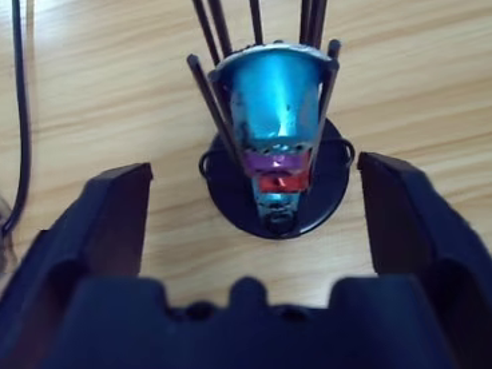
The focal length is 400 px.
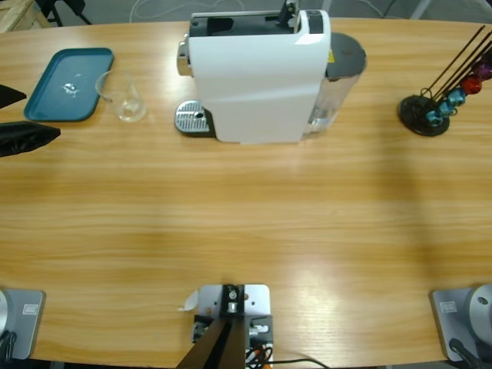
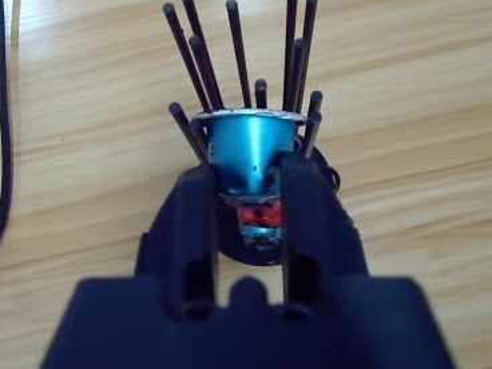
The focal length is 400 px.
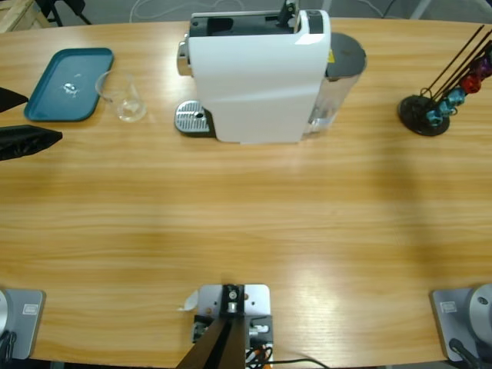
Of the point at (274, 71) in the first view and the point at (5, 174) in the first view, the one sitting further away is the point at (5, 174) in the first view.
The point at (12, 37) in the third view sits 0.36 m from the camera.
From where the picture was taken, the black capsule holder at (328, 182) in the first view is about 0.30 m away.
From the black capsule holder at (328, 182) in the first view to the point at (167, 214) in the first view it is 0.13 m.
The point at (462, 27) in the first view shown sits 0.33 m from the camera.
